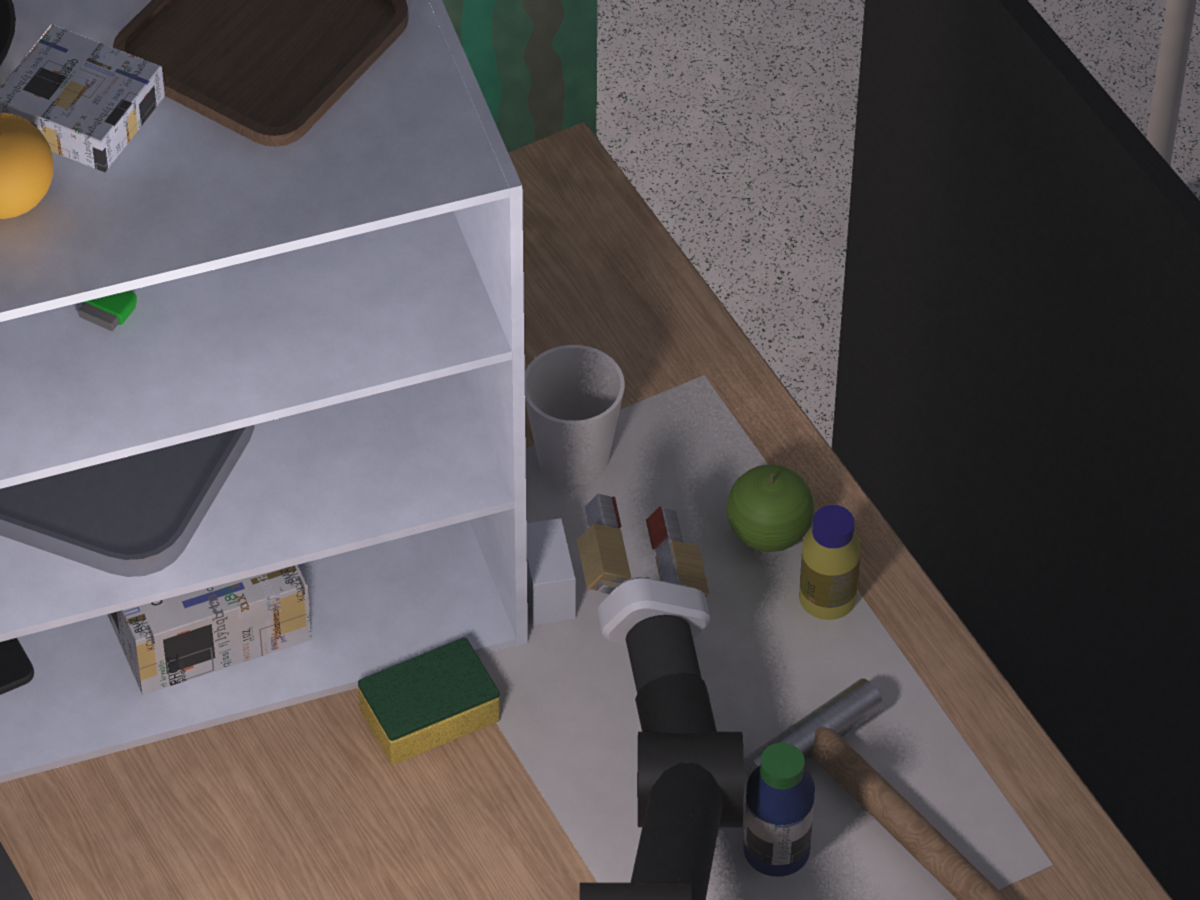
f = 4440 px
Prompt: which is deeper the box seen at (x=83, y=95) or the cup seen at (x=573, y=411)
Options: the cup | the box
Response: the cup

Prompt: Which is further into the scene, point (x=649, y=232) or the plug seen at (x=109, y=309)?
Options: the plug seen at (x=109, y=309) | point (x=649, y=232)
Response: point (x=649, y=232)

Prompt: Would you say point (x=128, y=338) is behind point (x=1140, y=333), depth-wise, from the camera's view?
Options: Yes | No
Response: No

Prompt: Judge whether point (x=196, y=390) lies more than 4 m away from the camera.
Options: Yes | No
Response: No

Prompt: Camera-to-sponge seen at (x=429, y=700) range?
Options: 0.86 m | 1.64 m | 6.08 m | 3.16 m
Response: 3.16 m

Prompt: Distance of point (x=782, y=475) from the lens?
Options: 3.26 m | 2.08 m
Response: 3.26 m

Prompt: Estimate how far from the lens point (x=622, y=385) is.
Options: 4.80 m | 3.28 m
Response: 3.28 m

